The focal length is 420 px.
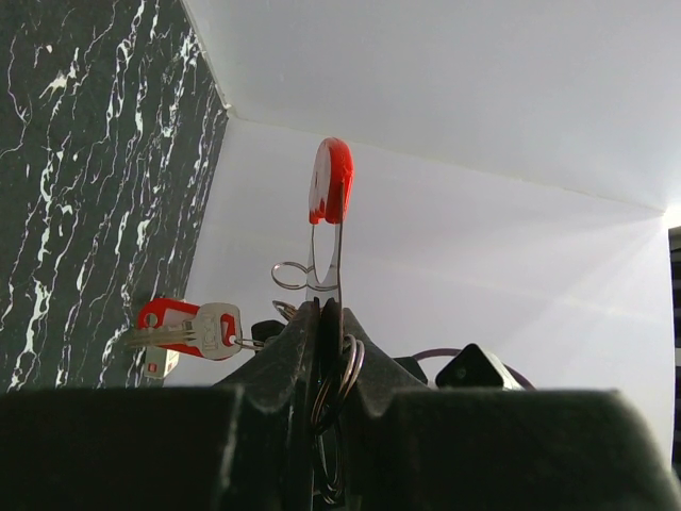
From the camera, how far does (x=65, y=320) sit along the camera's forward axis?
1.329 ft

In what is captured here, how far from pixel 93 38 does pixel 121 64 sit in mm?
51

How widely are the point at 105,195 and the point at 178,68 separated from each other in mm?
224

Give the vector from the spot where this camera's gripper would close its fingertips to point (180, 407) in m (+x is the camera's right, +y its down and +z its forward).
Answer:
(-0.010, -0.007, -0.116)

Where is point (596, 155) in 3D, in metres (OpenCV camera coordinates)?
(0.477, -0.185, 0.747)

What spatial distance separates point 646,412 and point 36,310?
3.251 feet

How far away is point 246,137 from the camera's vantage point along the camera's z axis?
0.867m

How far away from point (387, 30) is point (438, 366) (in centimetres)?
57.5

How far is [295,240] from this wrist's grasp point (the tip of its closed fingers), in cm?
69.0

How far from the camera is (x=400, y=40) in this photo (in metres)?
0.573

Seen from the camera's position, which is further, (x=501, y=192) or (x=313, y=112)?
(x=501, y=192)

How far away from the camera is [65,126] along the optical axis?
1.158ft

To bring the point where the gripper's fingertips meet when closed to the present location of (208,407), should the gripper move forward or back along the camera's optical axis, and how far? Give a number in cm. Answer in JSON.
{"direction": "back", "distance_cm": 11.6}

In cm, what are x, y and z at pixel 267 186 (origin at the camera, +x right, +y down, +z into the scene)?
(-13.3, -14.6, 85.2)

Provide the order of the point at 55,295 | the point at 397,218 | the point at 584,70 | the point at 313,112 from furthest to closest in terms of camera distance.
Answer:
the point at 397,218, the point at 313,112, the point at 584,70, the point at 55,295

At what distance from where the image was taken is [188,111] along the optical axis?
0.614 m

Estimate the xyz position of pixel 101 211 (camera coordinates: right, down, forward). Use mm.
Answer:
(-241, -49, 432)

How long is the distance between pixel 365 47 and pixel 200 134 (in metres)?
0.296

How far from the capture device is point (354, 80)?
680mm

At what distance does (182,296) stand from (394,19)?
1.829 feet

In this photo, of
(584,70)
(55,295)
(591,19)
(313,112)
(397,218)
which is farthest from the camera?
(397,218)

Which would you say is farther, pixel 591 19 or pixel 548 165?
pixel 548 165

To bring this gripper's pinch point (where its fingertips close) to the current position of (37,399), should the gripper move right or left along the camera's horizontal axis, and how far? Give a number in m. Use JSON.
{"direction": "left", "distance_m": 0.022}

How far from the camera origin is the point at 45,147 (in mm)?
333

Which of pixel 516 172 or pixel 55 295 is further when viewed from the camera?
pixel 516 172

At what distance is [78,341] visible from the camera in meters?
0.433

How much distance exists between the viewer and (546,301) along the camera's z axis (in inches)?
32.57
